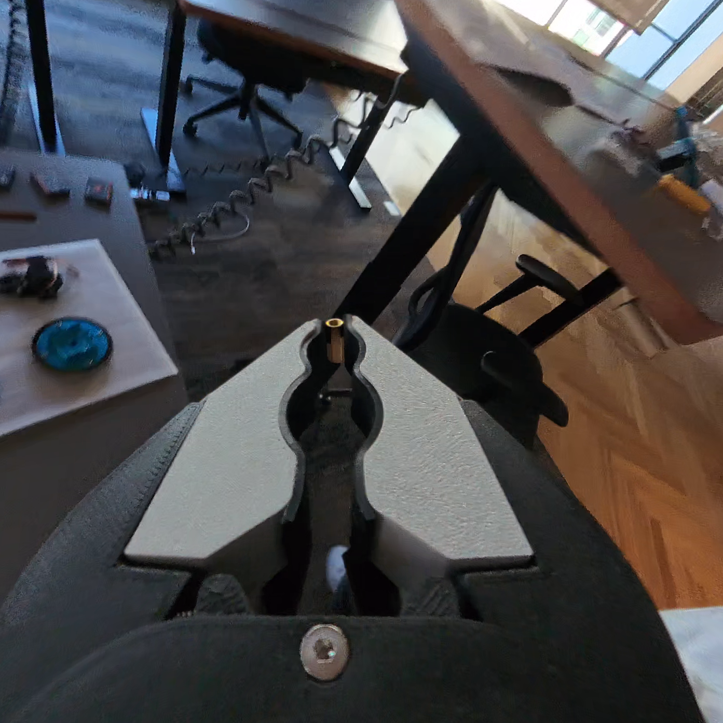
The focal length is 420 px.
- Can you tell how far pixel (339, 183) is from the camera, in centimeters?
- 242.3 cm
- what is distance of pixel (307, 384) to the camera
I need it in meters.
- 0.104 m
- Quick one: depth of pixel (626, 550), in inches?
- 75.3 in
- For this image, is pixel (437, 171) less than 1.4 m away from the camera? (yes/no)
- yes
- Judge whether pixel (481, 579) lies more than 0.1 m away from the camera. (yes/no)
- no
